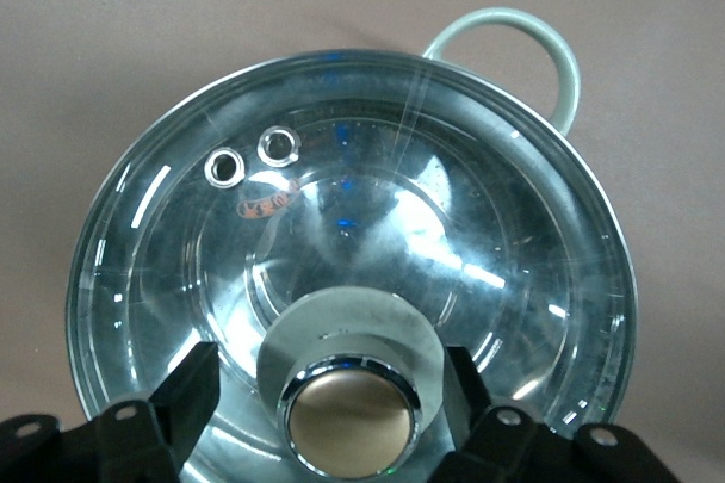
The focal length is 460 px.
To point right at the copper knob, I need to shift 7 millimeters right and 1 millimeter down.
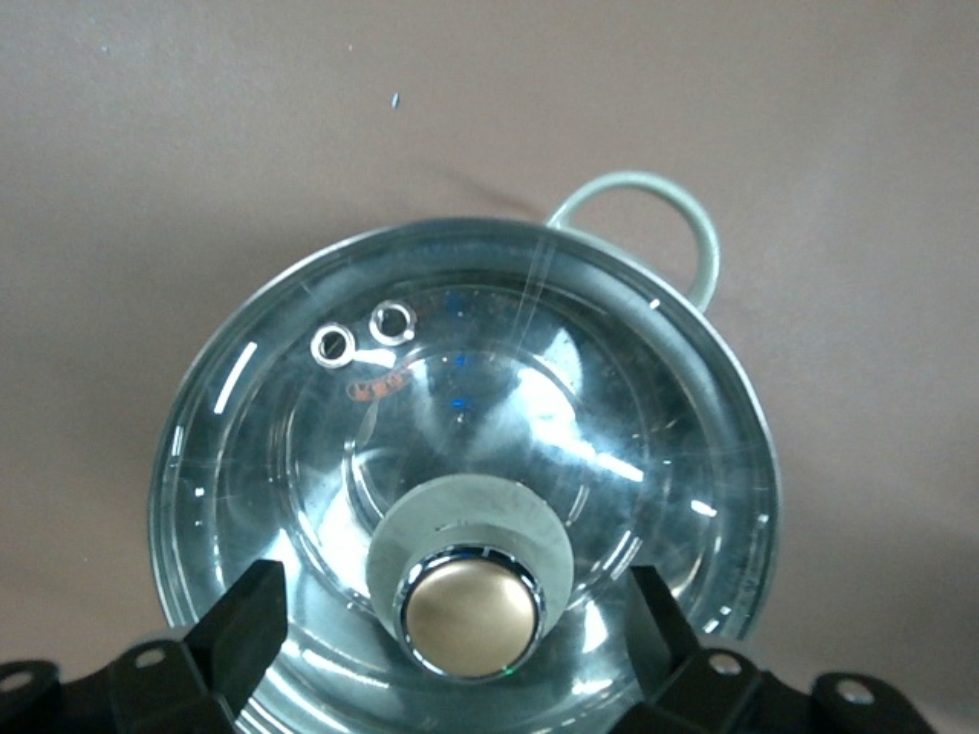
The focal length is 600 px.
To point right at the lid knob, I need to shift 4 millimeters right and 4 millimeters down.
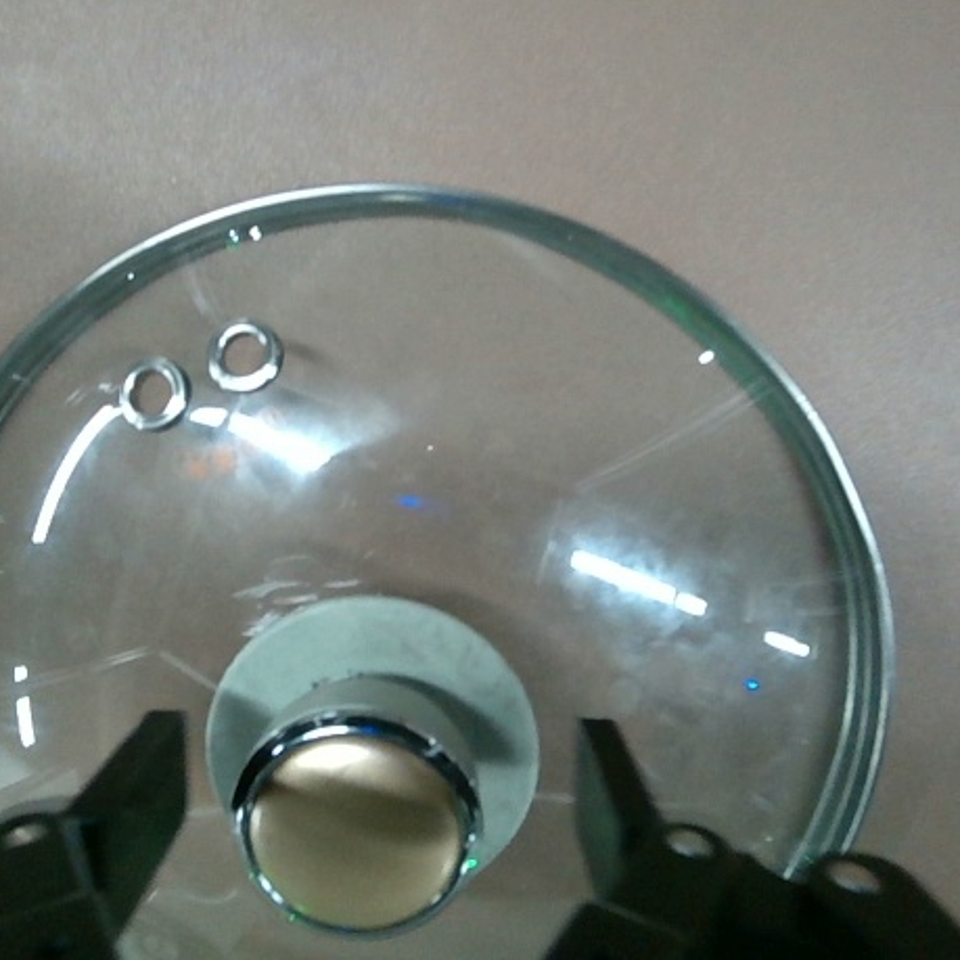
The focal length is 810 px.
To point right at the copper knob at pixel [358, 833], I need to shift 3 millimeters left and 2 millimeters down.
